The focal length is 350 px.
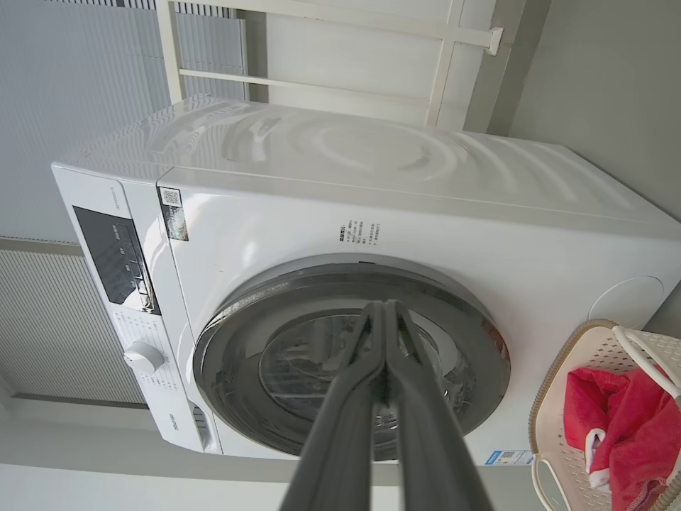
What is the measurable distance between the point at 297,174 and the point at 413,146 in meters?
0.25

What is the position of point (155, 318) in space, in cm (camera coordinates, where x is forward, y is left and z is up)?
(51.6, 26.5, -9.1)

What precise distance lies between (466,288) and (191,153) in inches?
16.20

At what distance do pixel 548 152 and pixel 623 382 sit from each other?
0.47 metres

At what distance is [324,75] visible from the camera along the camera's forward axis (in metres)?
1.25

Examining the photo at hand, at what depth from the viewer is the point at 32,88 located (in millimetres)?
1251

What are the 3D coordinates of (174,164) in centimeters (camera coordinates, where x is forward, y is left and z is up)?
(46.8, 21.0, 11.4)

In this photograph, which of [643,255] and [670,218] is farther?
[670,218]

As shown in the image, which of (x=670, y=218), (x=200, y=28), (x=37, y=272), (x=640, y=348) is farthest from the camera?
(x=37, y=272)

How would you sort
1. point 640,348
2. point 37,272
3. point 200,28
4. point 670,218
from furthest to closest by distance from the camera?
point 37,272 > point 200,28 > point 670,218 > point 640,348

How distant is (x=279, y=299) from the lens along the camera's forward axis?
43.0cm

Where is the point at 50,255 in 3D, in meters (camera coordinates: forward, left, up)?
(1.525, 1.201, -0.004)

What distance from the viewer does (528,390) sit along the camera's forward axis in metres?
0.52

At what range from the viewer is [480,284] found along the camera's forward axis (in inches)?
17.22

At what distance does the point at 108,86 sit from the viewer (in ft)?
4.05

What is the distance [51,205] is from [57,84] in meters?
0.45

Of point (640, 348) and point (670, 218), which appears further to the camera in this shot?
point (670, 218)

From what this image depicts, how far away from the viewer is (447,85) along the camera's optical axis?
122.8 cm

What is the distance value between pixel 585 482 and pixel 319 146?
695 millimetres

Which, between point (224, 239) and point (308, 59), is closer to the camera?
point (224, 239)

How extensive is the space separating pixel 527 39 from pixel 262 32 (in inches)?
31.94

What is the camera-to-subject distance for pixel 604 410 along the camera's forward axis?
0.46 meters

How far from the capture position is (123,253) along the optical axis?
46.6cm
